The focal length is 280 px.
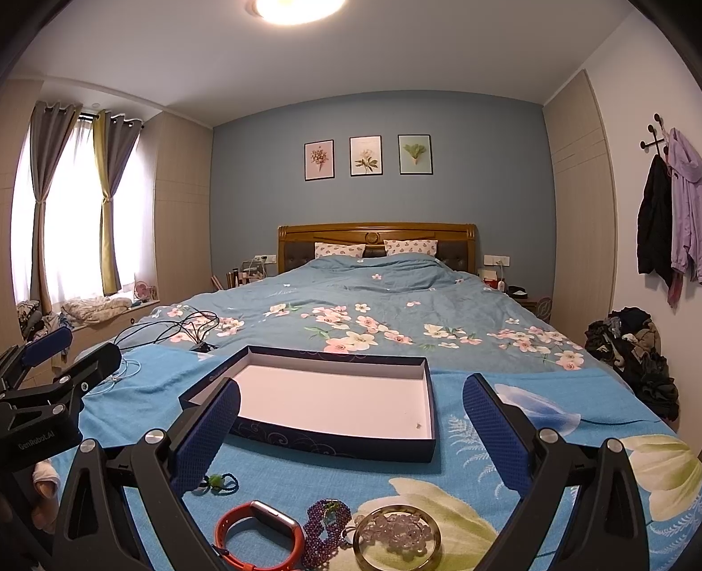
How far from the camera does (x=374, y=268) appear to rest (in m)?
2.023

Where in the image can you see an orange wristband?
[260,537]

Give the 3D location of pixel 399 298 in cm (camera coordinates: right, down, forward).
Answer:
(23.8, 6.4, 133.5)

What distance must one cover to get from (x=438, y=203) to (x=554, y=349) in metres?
1.882

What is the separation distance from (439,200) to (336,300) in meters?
1.667

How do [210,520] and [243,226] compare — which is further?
[243,226]

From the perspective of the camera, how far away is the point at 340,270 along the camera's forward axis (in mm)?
2043

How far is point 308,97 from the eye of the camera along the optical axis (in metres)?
2.302

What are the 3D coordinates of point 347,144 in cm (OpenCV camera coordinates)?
(-3.1, -133.3, 236.1)

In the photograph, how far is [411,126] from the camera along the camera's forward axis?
7.247 ft

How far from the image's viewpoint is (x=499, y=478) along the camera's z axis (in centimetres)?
18.0

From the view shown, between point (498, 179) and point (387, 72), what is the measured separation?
136.9 cm

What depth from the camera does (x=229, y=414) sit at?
0.299 ft

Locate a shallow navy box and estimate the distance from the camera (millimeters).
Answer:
(331, 441), 231 millimeters

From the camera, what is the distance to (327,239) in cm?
244.4

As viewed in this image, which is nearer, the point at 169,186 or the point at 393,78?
the point at 393,78

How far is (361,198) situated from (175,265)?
1.926 m

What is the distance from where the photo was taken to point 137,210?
6.722 feet

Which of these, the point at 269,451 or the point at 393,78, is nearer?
the point at 269,451
